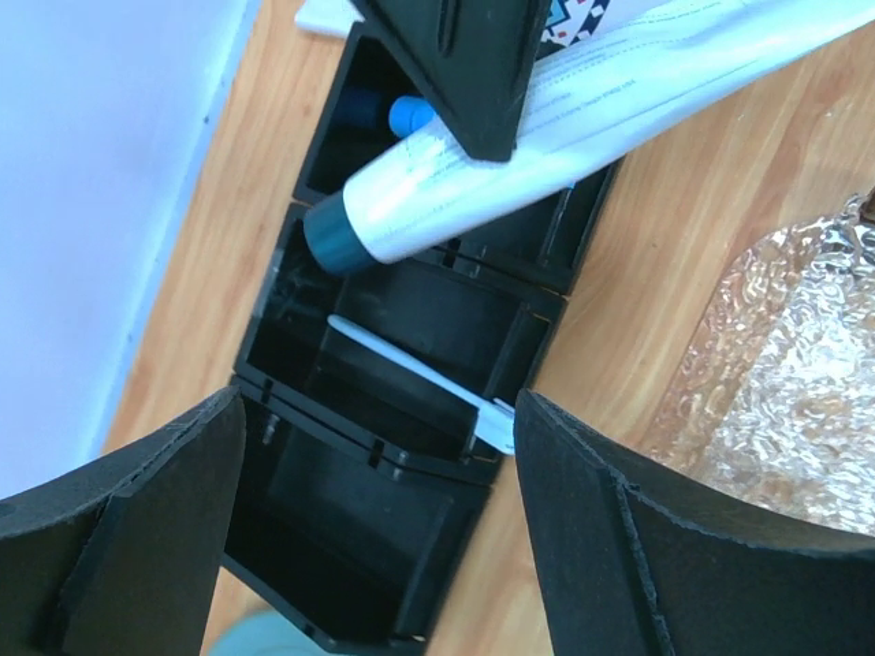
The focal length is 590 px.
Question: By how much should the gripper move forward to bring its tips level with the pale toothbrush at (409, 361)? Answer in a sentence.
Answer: Along the tool axis, the pale toothbrush at (409, 361) sits beyond the tool tip by 14.6 centimetres.

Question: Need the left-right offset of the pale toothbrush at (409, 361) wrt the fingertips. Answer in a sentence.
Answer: The TCP must translate sideways to align with the pale toothbrush at (409, 361), by 1.7 centimetres to the right.

